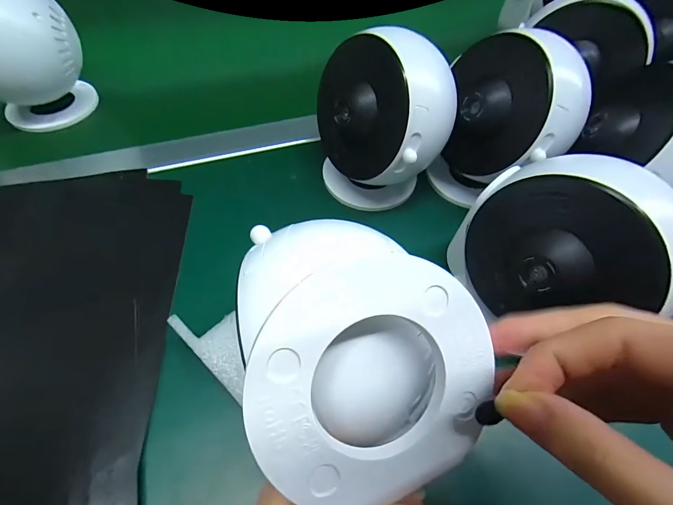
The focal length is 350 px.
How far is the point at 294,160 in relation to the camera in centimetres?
33.3

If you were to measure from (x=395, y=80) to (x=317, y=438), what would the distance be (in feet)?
0.677

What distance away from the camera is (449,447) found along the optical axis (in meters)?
0.122

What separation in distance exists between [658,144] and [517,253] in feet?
0.376

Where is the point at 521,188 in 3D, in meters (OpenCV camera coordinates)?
(0.101, -0.035, 0.193)

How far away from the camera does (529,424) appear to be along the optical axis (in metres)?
0.103

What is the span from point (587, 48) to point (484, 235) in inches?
7.99

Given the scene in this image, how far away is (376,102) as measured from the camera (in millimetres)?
239

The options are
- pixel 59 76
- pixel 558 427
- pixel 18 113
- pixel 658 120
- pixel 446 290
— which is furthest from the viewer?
pixel 18 113

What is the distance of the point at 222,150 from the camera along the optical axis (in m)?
0.350

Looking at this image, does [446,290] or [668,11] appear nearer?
[446,290]

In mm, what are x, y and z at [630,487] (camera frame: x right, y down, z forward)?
(71, 57, 85)

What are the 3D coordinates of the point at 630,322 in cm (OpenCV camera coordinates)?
(8.6, 2.1, 10.3)

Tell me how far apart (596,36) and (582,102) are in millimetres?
102

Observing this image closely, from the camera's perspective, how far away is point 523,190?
7.57 inches

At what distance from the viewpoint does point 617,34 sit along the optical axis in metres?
0.280

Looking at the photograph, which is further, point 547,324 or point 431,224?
point 431,224

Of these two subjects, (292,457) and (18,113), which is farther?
(18,113)

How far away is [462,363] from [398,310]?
3.1cm

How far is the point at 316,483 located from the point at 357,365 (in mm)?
39

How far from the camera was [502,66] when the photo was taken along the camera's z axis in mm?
247

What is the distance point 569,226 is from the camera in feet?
0.585

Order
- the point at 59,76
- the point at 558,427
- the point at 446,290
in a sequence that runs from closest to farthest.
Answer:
1. the point at 558,427
2. the point at 446,290
3. the point at 59,76
